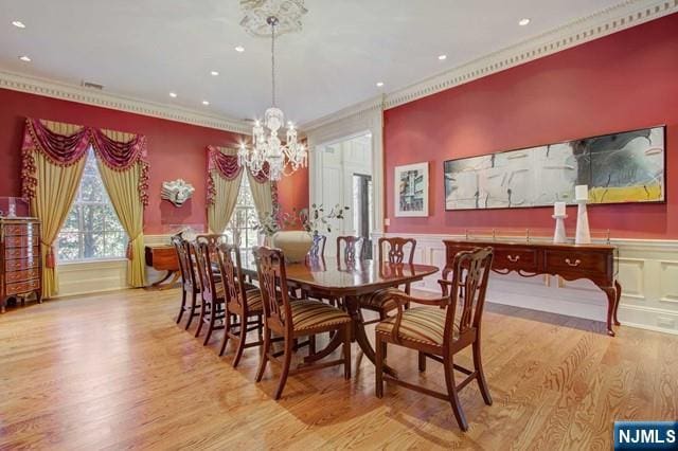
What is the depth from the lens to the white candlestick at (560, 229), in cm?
356.6
